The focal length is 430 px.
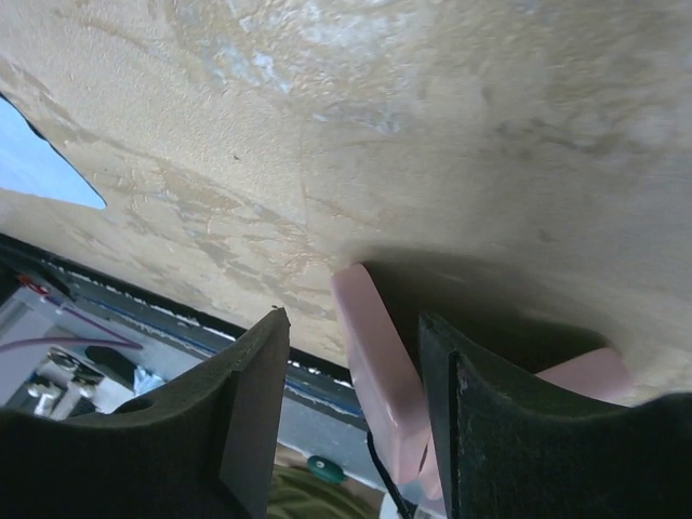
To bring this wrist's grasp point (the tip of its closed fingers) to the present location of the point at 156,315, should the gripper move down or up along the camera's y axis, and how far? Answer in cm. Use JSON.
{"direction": "down", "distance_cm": 3.3}

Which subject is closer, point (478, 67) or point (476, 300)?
point (478, 67)

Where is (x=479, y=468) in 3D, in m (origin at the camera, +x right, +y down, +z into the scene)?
(0.022, 0.035, 0.073)

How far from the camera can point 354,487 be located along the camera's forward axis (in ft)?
3.293

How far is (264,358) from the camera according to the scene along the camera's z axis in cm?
11.0

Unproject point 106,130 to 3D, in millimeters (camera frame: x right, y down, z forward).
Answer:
(-104, -57, 177)

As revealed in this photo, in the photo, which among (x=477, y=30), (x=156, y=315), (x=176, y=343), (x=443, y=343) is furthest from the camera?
(x=176, y=343)

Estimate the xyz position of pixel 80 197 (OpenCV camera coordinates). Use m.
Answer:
(-0.165, -0.041, 0.255)

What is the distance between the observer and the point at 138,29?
0.399ft

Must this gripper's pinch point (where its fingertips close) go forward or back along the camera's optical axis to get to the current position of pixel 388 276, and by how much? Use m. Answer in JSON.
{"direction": "forward", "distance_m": 0.025}

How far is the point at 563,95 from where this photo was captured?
0.086m

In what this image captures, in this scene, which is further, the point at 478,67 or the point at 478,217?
the point at 478,217

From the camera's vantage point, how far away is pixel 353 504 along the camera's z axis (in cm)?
99.5

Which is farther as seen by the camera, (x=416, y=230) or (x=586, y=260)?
(x=416, y=230)

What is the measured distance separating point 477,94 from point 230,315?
0.874ft

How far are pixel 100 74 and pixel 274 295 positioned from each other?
0.139 meters

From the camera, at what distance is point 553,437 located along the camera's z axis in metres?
0.049

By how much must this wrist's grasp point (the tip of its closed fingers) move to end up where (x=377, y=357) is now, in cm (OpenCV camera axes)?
(1.0, 1.8, 0.5)

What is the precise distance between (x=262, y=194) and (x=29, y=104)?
119mm

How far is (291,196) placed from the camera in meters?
0.158

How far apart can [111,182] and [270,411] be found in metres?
0.165

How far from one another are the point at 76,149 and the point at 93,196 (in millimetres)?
46

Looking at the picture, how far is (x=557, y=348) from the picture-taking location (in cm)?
16.5

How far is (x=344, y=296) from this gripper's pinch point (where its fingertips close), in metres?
0.018

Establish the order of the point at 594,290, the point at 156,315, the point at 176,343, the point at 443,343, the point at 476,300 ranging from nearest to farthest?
1. the point at 443,343
2. the point at 594,290
3. the point at 476,300
4. the point at 156,315
5. the point at 176,343

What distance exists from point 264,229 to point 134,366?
0.747 m

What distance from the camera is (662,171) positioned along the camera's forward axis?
0.090 metres
